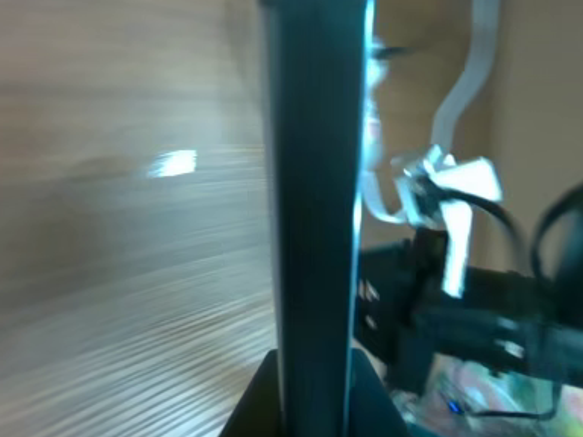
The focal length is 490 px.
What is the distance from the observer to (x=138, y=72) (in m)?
0.355

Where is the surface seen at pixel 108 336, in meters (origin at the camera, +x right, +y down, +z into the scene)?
(-0.132, 0.085, 0.368)

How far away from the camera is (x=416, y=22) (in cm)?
65.1

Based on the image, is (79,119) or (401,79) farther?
(401,79)

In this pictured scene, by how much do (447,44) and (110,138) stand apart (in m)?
0.570

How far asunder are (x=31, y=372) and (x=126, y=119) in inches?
7.05

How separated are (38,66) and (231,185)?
17.9cm

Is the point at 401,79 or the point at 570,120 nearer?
the point at 401,79

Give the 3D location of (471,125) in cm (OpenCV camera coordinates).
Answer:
(31.8, -16.5, 84.4)

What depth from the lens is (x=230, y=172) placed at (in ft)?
1.424

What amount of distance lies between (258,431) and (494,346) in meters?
0.241

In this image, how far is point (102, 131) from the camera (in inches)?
13.43

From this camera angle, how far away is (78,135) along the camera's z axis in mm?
329

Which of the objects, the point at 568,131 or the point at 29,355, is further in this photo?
the point at 568,131

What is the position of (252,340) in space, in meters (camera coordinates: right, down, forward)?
(-0.037, 0.119, 0.488)

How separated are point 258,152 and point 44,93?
0.193 metres

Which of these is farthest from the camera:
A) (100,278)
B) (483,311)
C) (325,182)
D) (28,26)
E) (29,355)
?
(100,278)

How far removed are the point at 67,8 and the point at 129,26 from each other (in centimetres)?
4.3

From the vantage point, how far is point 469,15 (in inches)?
30.74

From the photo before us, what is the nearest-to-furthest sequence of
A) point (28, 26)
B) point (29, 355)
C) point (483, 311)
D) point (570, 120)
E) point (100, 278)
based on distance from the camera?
1. point (483, 311)
2. point (28, 26)
3. point (29, 355)
4. point (100, 278)
5. point (570, 120)

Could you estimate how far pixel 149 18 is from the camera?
13.97 inches

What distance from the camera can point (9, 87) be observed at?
294mm

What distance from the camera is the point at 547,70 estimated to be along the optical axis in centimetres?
84.1
